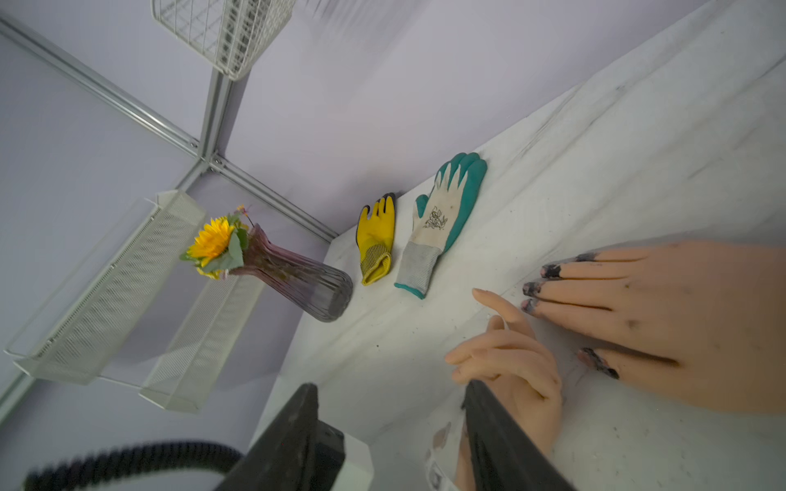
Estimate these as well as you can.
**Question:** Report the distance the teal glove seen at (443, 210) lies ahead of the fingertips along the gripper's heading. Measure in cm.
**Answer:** 32.4 centimeters

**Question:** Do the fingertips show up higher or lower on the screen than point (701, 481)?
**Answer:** higher

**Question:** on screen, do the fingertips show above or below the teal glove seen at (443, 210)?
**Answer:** below

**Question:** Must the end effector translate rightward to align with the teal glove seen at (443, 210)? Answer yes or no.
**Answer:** yes

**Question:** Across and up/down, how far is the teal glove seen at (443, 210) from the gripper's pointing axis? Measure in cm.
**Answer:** right: 7.9 centimeters, then down: 5.9 centimeters

